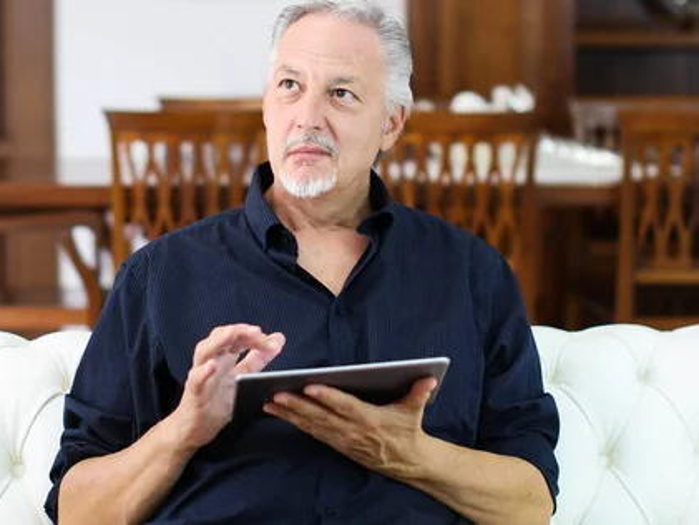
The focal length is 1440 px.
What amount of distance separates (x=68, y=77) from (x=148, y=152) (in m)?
2.12

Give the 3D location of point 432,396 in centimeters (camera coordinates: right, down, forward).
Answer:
(9, 15, 157)

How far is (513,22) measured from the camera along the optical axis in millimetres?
5709

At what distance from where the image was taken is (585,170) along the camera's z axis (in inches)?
152

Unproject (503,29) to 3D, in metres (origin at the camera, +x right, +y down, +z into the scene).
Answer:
(0.61, -0.92, 5.70)

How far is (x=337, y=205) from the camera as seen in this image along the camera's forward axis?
178cm

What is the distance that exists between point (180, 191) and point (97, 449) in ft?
6.04

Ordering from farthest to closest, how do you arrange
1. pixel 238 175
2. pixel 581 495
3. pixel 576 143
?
1. pixel 576 143
2. pixel 238 175
3. pixel 581 495

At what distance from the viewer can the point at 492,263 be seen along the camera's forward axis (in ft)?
5.76

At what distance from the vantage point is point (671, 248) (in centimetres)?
399

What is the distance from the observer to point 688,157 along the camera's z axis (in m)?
3.57

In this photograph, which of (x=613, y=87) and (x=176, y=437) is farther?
(x=613, y=87)

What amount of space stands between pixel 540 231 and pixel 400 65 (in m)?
2.84

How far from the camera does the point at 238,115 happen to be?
3332 millimetres

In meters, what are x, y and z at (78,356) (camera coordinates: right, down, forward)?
(-0.36, 0.12, 1.90)

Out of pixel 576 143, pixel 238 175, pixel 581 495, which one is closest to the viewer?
pixel 581 495

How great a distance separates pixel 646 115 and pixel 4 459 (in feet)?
6.97

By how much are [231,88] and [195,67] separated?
6.3 inches

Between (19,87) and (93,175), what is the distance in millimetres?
1647

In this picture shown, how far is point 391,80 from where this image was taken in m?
1.79

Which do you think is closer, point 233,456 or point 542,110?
point 233,456

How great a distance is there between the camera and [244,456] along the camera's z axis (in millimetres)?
1628

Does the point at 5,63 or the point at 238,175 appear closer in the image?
the point at 238,175
